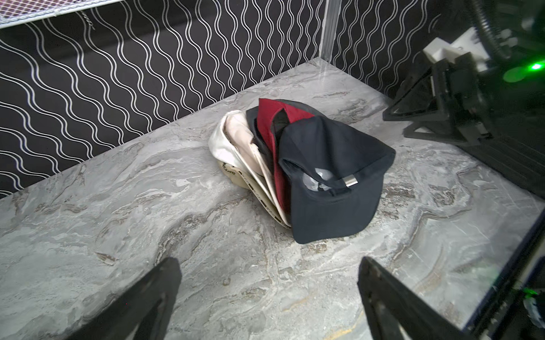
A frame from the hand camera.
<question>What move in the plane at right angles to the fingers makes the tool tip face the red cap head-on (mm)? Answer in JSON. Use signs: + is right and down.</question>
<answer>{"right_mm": 5, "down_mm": -17}</answer>
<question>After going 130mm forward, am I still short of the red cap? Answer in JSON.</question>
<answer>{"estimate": true}</answer>
